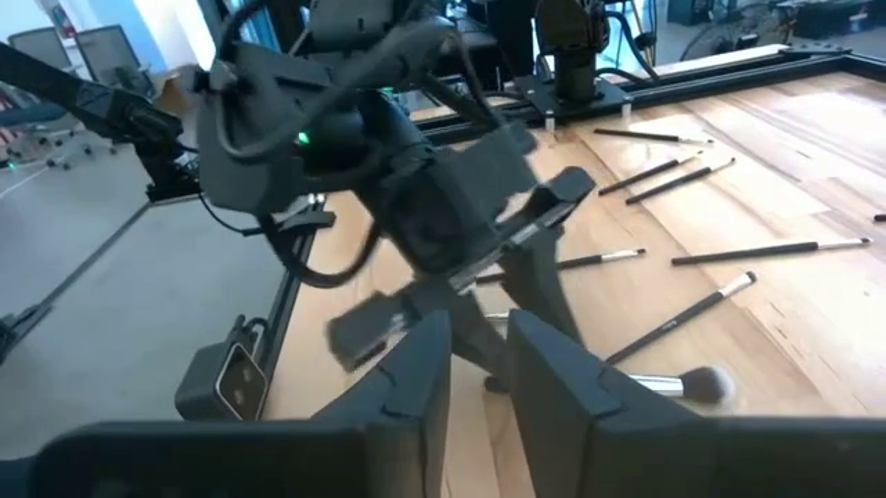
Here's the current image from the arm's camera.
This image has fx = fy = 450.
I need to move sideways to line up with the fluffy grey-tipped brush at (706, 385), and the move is fourteen centimetres right.
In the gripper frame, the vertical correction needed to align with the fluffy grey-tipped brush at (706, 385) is ten centimetres down.
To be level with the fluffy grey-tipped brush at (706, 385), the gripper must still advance twelve centimetres.
